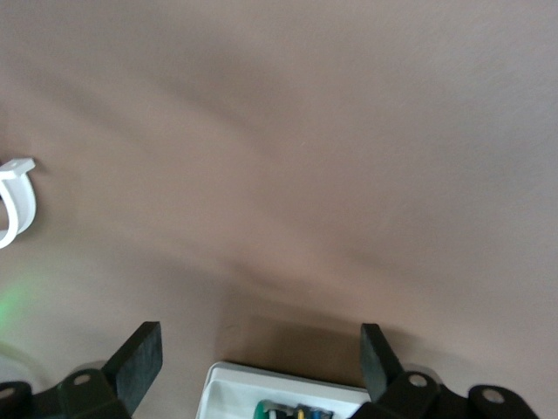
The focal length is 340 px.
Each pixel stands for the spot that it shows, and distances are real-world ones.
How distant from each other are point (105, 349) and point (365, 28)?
0.52m

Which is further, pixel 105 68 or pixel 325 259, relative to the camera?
pixel 325 259

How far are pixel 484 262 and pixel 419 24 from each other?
215mm

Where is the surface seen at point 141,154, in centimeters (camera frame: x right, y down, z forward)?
(-11.6, -4.8, 27.9)

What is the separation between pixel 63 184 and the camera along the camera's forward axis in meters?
0.31

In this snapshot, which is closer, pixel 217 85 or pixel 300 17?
pixel 300 17

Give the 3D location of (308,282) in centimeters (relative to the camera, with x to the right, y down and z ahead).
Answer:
(2.7, 7.1, 34.9)

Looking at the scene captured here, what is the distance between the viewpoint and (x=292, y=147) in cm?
25.9

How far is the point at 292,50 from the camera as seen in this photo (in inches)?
8.57

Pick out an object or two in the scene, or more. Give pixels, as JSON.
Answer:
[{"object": "green cap", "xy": [260, 408]}]

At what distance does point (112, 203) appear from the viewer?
31.5 centimetres

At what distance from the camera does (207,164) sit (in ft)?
0.91

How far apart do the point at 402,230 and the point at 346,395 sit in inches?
11.22

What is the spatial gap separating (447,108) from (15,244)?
441 millimetres

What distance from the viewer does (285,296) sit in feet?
1.20

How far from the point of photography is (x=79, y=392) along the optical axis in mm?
98

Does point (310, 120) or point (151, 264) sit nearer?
point (310, 120)

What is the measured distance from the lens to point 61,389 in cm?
10.0
